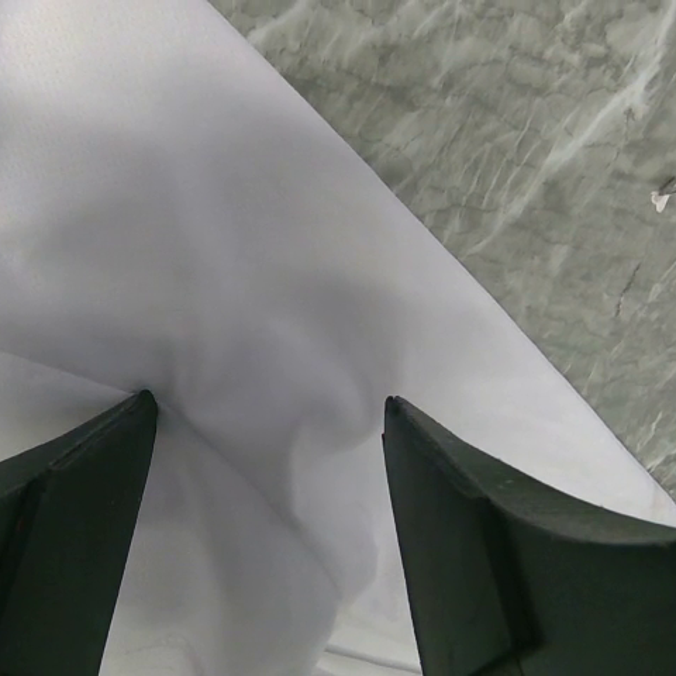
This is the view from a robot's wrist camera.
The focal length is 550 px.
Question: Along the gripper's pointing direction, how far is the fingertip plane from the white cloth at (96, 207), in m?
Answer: 0.026 m

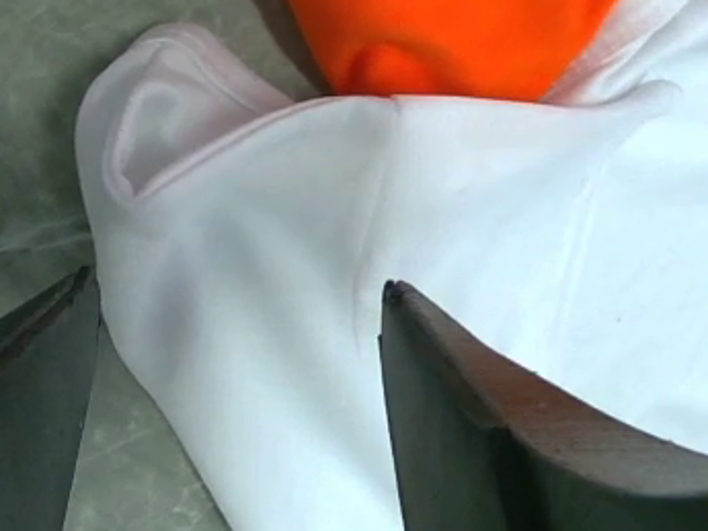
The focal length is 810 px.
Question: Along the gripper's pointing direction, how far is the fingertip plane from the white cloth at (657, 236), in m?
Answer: 0.112 m

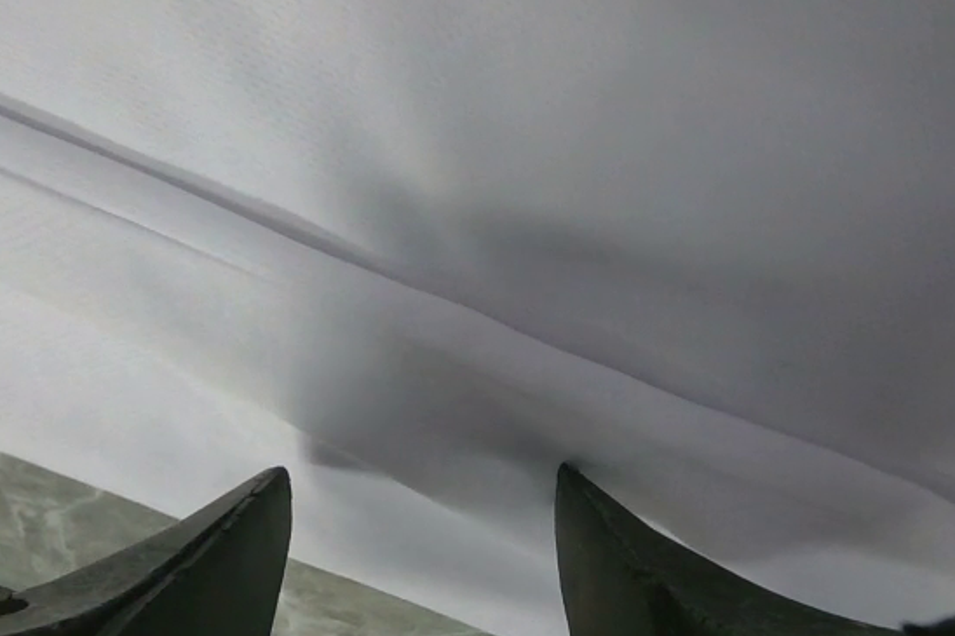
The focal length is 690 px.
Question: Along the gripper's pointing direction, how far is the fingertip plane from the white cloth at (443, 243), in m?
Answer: 0.013 m

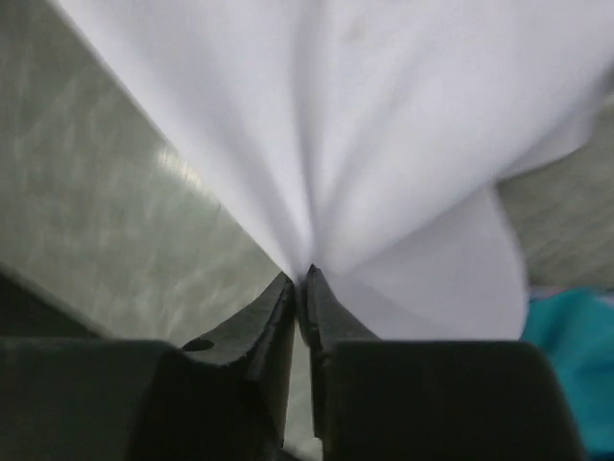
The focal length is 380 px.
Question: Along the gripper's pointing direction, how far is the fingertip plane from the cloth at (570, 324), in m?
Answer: 0.015 m

